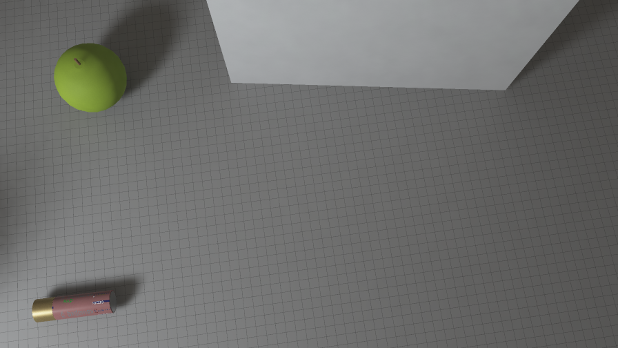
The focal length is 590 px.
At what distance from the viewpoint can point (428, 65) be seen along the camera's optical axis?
55.9cm

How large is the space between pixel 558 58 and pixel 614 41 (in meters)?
0.07

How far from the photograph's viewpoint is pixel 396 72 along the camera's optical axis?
57.5 centimetres

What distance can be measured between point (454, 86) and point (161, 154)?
0.31 meters

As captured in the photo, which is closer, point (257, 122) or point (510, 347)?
point (510, 347)

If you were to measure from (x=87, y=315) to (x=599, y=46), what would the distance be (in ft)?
1.91

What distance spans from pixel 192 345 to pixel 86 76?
0.27m

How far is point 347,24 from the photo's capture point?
0.49 meters

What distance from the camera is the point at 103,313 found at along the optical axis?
1.754 ft

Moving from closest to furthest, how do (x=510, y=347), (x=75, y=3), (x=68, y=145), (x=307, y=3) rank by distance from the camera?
(x=307, y=3) < (x=510, y=347) < (x=68, y=145) < (x=75, y=3)

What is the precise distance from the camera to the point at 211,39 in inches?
24.51

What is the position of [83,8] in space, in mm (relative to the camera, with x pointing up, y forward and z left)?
(178, 631, 243)

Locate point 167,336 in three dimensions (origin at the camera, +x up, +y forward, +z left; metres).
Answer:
(-0.151, 0.543, 0.131)

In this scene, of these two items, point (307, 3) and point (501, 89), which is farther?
point (501, 89)

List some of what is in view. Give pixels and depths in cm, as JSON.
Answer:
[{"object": "battery", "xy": [74, 306], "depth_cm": 52.9}]

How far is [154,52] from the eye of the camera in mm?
618

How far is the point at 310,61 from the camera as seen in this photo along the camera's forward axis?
557 mm

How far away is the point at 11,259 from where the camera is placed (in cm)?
56.1
